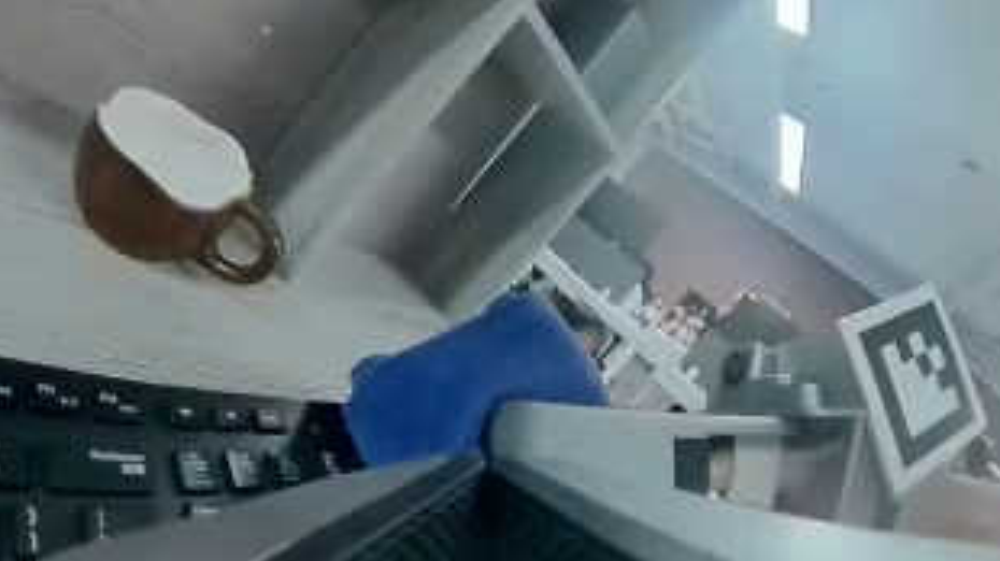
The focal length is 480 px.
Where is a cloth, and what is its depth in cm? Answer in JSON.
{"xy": [472, 369], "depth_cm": 18.1}
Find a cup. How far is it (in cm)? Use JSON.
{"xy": [166, 185], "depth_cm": 22.1}
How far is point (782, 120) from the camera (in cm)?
362.3
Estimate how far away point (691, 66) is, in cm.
52.7
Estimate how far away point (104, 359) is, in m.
0.17
